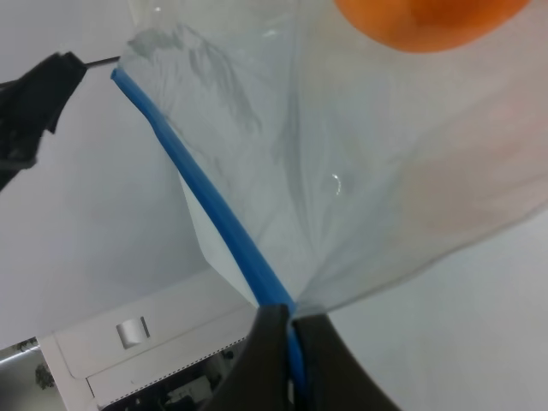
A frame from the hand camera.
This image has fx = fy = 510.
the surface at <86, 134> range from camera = 0.72 meters
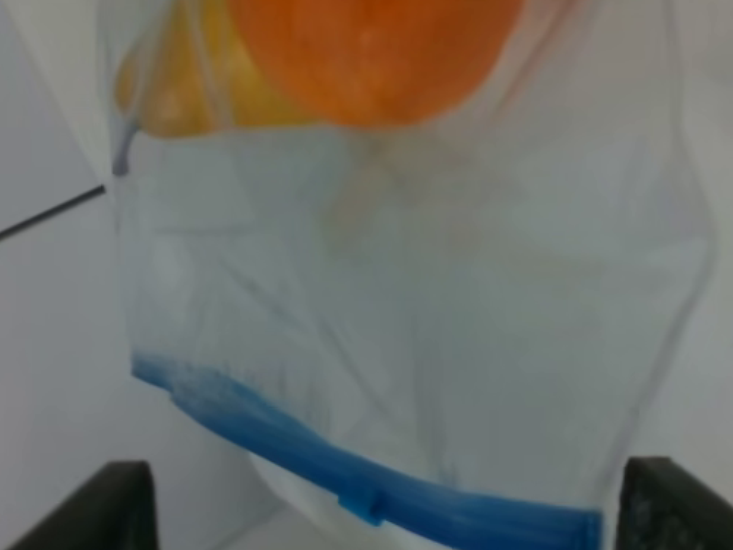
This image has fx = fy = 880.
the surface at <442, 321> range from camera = 0.28 meters
